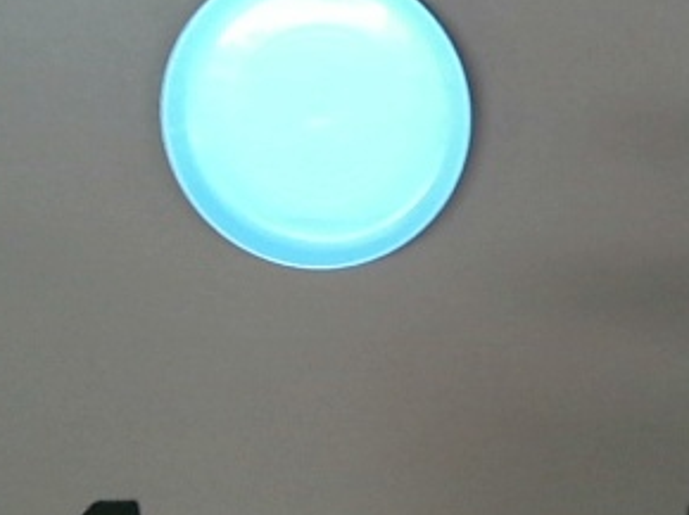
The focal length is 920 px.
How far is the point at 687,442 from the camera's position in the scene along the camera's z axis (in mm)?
584

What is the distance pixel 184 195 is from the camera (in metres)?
0.601

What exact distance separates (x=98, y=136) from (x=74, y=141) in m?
0.016

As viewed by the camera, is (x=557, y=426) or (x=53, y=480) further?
(x=53, y=480)

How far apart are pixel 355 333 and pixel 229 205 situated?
0.375 feet

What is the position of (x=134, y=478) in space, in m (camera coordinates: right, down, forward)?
(-0.139, 0.148, 0.651)

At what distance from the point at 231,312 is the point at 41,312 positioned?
126 mm

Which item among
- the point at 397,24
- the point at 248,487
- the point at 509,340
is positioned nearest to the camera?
the point at 397,24

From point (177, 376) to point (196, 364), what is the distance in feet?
0.051

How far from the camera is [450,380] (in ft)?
1.969

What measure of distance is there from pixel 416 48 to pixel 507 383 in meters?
0.221

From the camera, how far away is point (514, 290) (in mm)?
580

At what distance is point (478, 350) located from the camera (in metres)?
0.592

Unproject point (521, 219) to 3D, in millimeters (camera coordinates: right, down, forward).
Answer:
(111, -24, 569)

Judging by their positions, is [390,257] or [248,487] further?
[248,487]

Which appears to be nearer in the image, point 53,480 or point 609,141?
point 609,141

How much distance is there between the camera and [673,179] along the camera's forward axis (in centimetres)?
54.7

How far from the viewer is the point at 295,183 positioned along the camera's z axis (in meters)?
0.583

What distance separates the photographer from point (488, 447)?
0.606 metres

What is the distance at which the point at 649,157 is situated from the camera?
21.54 inches

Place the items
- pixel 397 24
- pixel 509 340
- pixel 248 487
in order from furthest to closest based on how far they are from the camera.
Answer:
1. pixel 248 487
2. pixel 509 340
3. pixel 397 24

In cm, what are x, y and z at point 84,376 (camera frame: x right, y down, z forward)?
(-16.9, 7.7, 63.9)

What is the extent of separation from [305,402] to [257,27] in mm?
242
